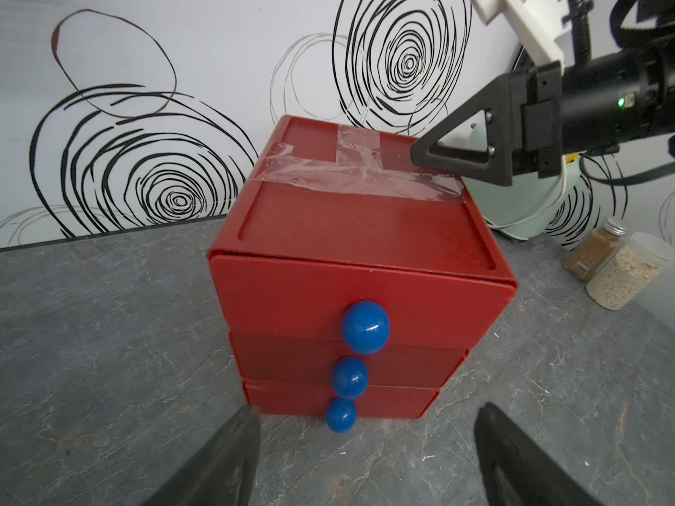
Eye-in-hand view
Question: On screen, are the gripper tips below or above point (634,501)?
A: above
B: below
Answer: A: above

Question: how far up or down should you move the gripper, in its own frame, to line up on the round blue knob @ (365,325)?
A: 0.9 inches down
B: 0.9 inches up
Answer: A: 0.9 inches down

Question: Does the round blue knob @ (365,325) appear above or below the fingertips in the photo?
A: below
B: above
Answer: B: above

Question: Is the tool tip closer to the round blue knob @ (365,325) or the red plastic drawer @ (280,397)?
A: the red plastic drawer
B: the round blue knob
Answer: B: the round blue knob

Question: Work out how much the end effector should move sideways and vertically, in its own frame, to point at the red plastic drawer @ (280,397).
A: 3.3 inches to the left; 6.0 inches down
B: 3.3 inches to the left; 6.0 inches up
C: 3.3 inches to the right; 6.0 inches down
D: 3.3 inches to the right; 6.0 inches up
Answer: A: 3.3 inches to the left; 6.0 inches down

